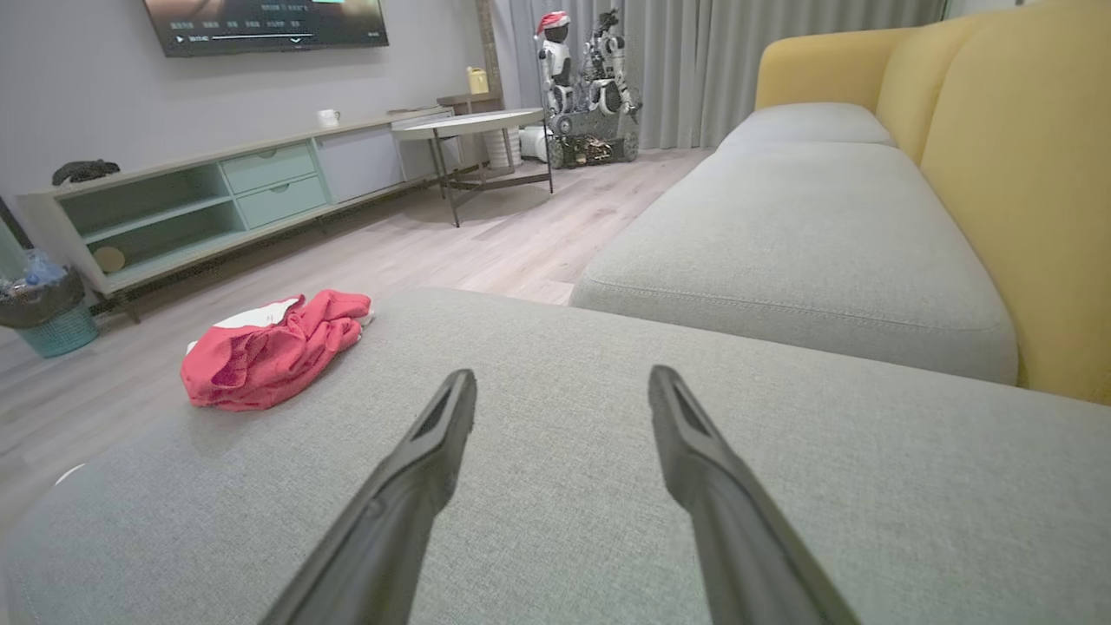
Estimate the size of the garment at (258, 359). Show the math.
Actual size ≈ 20.2 cm
Edge pixels: (185, 388), (373, 314)
Apparent size = sqrt((373 - 185)^2 + (388 - 314)^2) = 202 px
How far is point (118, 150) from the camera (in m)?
1.675
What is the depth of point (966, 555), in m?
0.200
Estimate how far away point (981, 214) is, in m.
0.666
